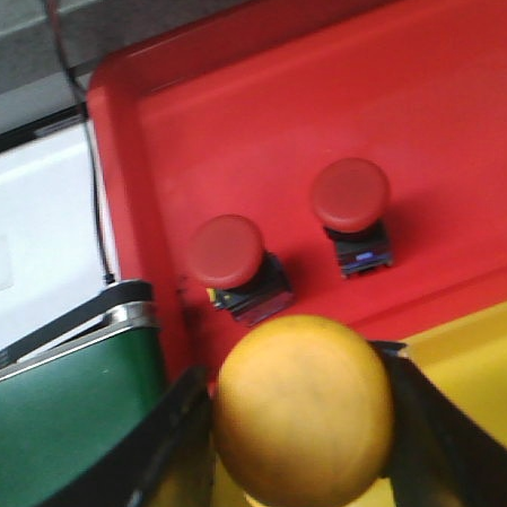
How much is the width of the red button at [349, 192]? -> roughly 3.7 cm
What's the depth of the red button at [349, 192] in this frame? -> roughly 26.6 cm
